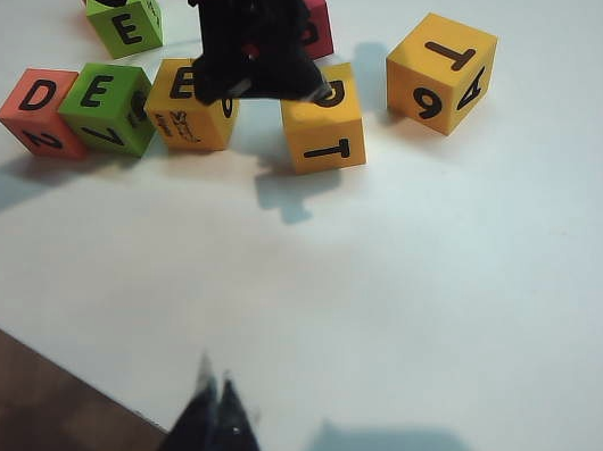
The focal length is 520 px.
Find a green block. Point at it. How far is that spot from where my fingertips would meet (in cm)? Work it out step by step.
Where the fingertips would meet: at (217, 389), depth ~ 9.6 cm
Green block: at (101, 109), depth ~ 37.5 cm
Forward = object depth - fingertip depth = 37.5 - 9.6 = 27.9 cm
Right of the fingertips ~ -11.0 cm
Down from the fingertips ~ -9.4 cm
Distance = sqrt(forward**2 + right**2 + down**2) = sqrt(27.9**2 + (-11.0)**2 + (-9.4)**2) = 31.4 cm
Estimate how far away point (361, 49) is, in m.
0.422
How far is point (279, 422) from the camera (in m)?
0.285
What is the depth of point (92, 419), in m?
1.057
